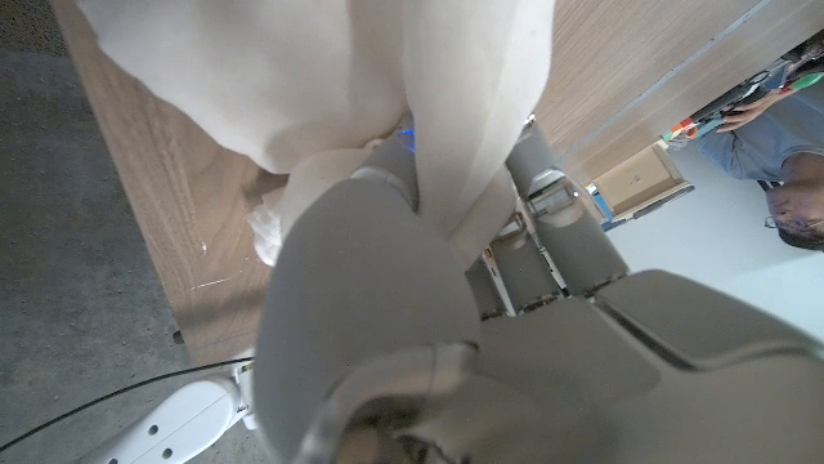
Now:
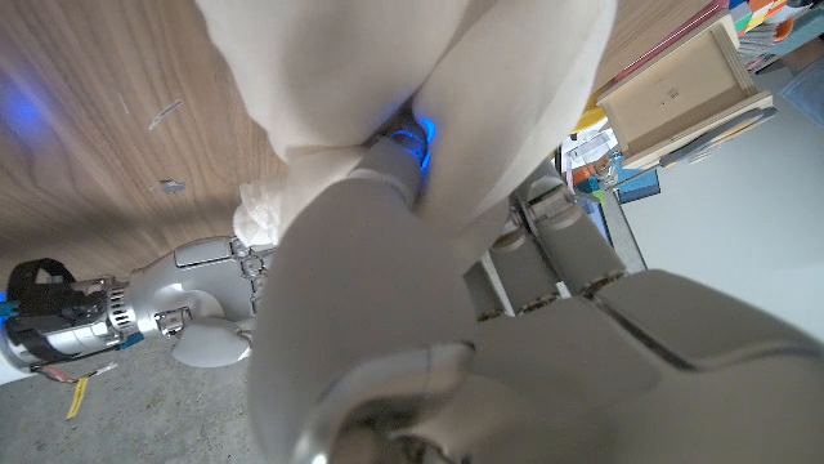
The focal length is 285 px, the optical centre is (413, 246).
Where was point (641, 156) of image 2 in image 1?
[622, 215]
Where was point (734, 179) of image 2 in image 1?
[680, 208]
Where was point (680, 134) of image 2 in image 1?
[644, 202]
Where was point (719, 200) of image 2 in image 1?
[671, 225]
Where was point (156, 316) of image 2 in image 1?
hidden
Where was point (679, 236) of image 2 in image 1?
[645, 256]
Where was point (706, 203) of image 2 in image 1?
[662, 227]
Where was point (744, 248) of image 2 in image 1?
[697, 262]
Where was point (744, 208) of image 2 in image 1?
[691, 230]
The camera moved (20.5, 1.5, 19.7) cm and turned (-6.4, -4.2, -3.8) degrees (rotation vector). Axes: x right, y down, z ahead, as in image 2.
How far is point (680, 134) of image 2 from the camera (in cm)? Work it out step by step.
In image 1: (644, 202)
Lens distortion: small, but non-square pixels can throw off triangulation
Estimated depth ≈ 36.9 cm
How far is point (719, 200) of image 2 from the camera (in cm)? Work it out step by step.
In image 1: (671, 225)
Lens distortion: small
Without the rotation = (671, 225) rotated by (6.4, 4.2, 3.8) degrees = (717, 209)
Parallax in y = 209 − 200 = 9 px, too small to triangulate
Estimated depth ≈ 148.5 cm
